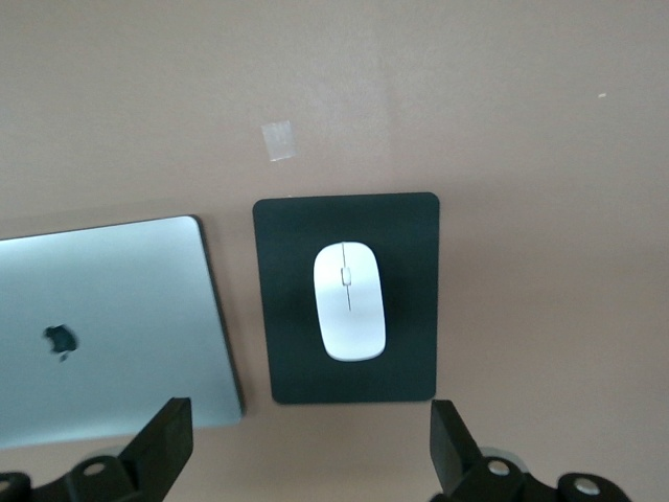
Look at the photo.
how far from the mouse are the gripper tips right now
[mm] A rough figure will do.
About 197 mm.
